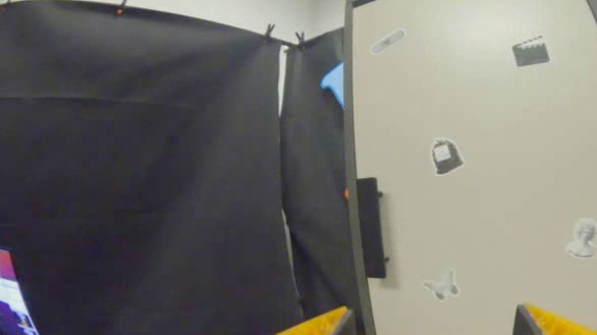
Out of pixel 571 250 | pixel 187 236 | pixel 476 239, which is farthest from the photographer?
pixel 187 236

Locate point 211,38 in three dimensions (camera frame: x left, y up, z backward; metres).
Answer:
(0.393, 0.565, -1.208)

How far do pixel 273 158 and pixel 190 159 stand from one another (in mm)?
329

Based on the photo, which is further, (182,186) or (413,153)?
(182,186)

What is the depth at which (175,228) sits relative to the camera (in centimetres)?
112.1

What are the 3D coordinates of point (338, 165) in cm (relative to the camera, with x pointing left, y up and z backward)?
(-13.6, 0.8, -111.2)

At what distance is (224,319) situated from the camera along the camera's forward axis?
38.41 inches

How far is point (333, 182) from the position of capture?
1109 mm

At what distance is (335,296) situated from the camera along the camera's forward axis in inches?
41.26

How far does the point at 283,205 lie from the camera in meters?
1.194

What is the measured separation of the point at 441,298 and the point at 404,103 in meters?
0.266

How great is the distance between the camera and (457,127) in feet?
1.057

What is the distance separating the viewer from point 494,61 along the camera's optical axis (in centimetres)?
29.9

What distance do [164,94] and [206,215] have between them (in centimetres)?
51.5

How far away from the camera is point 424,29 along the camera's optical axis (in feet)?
1.207

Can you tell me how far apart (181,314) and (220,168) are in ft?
1.953

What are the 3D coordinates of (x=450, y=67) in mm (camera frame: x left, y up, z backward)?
(-167, 136, -336)

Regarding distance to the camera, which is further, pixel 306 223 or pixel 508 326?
pixel 306 223

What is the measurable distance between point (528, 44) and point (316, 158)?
916mm

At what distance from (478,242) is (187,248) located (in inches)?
39.69

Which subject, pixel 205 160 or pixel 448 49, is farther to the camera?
pixel 205 160

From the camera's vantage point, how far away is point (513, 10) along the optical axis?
0.285 metres

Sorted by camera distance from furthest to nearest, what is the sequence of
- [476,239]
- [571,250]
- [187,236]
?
1. [187,236]
2. [476,239]
3. [571,250]
